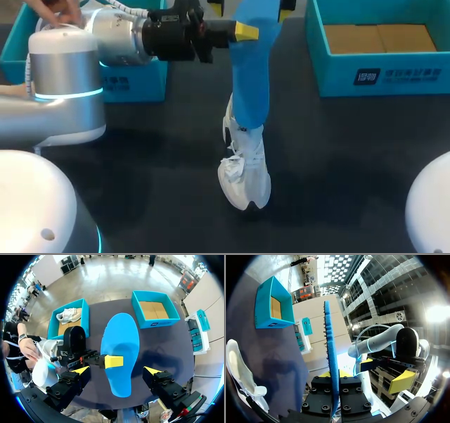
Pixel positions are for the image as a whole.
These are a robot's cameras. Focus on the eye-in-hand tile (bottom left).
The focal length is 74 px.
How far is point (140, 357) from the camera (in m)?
0.518
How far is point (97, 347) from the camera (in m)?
0.539
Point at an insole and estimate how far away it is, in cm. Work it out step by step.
Location: (120, 350)
Endpoints: (100, 350), (137, 357)
Size in the image = √((137 − 100)² + (357 − 350)²) = 38 px
True size ≈ 8.5 cm
Distance from the camera = focal length × true size ÷ size in the image = 74 × 8.5 ÷ 38 = 16.6 cm
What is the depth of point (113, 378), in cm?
16.9
